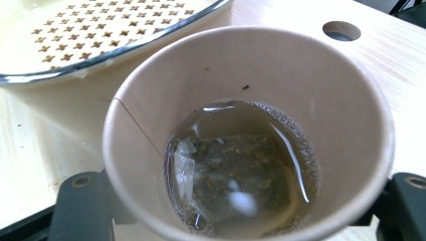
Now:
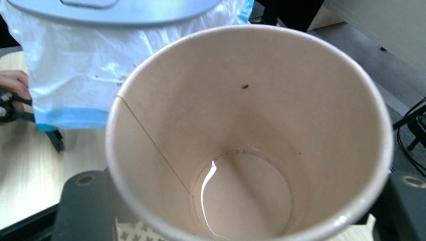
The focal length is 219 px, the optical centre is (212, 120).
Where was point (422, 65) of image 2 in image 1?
out of view
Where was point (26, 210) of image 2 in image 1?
out of view
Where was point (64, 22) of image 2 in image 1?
out of view
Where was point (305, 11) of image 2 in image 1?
out of view
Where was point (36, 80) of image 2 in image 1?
out of view
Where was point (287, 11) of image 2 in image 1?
out of view
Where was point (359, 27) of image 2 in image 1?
out of view
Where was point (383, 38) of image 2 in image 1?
out of view
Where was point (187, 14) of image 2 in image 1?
out of view
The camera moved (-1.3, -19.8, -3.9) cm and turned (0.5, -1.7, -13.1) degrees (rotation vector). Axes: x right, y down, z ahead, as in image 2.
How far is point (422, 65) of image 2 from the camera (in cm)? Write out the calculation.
Same point in image 1: out of view, so can't triangulate
Depth ≈ 118.7 cm
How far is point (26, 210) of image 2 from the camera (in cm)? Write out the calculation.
Same point in image 1: out of view, so can't triangulate
Depth ≈ 29.8 cm
